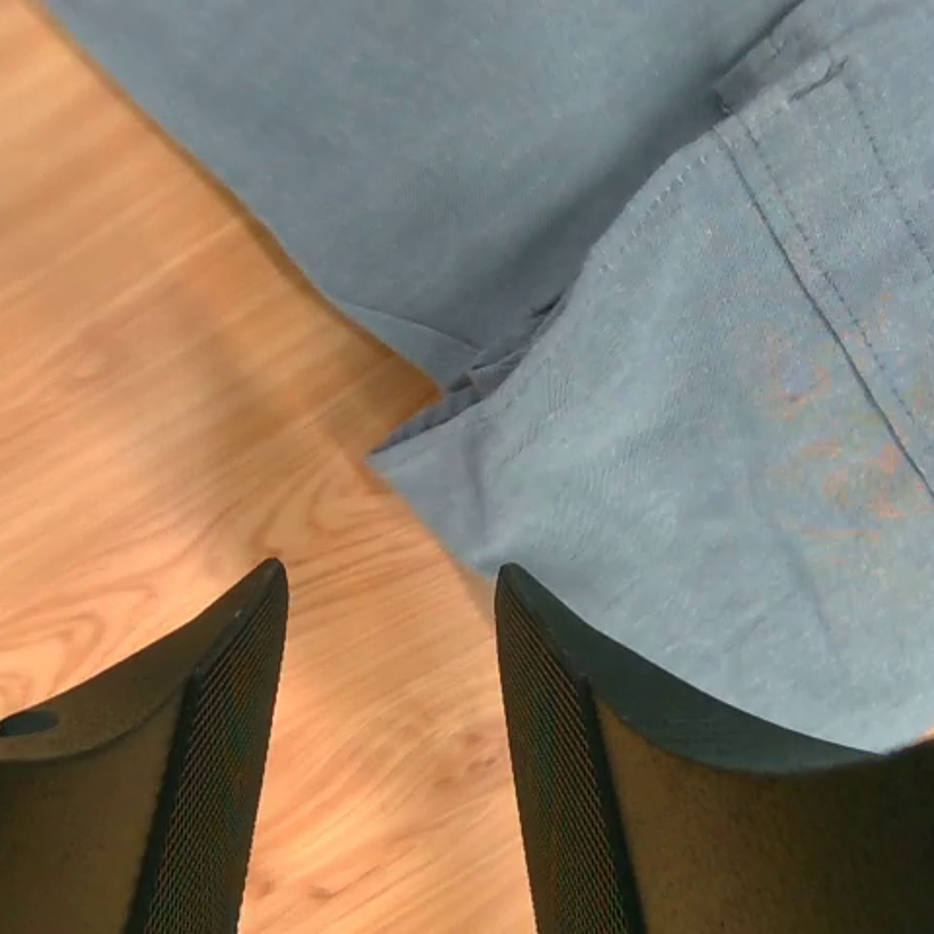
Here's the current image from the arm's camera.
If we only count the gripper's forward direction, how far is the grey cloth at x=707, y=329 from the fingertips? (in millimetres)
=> 63
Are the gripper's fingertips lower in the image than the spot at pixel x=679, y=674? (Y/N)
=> N
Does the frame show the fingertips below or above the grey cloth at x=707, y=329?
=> below
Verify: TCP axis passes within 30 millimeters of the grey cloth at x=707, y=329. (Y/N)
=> N
